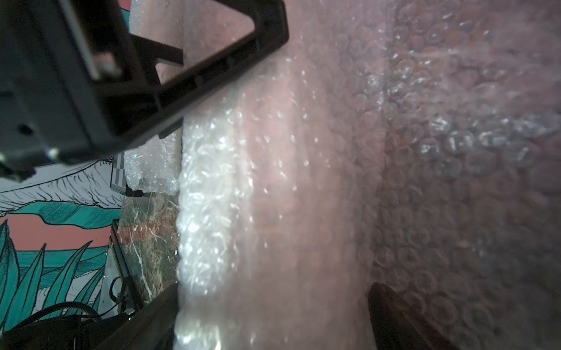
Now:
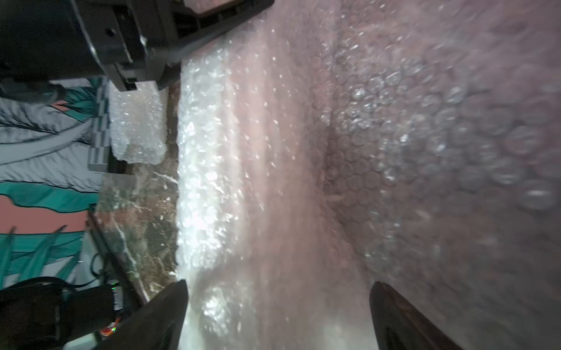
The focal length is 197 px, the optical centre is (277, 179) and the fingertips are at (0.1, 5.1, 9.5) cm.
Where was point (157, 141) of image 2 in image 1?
[170, 175]
